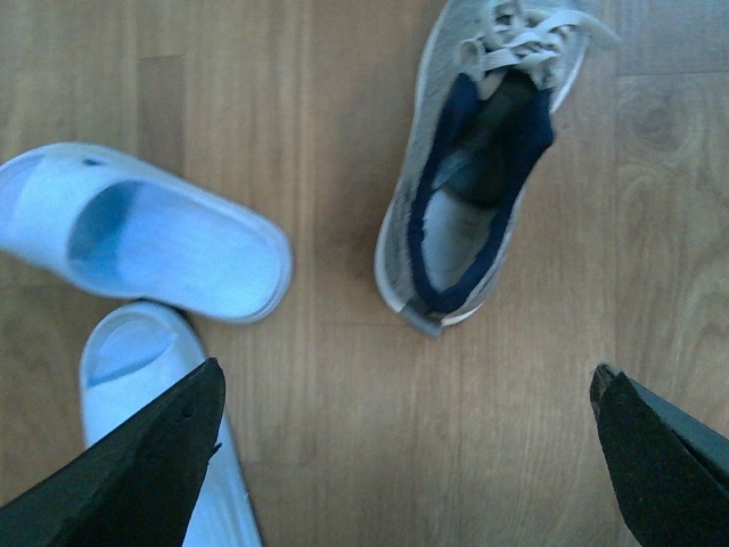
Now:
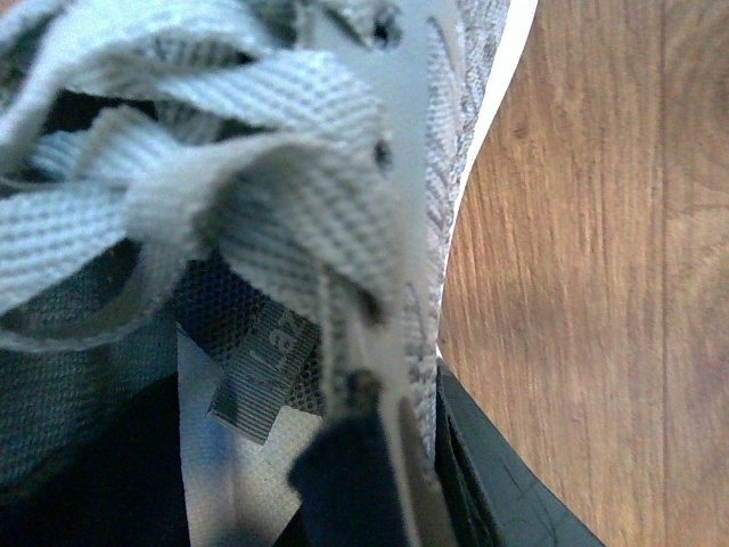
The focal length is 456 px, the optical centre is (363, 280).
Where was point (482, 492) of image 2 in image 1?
on the gripper
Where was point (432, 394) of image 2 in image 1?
on the gripper
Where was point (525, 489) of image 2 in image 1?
on the gripper
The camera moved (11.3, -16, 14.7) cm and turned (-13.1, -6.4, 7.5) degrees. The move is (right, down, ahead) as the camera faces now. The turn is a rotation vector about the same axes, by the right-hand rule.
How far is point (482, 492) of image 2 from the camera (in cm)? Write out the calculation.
Match in image 1: it moves with the camera, so can't triangulate
Depth: about 6.1 cm
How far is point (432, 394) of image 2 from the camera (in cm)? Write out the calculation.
Match in image 1: it moves with the camera, so can't triangulate
Depth: about 7.8 cm
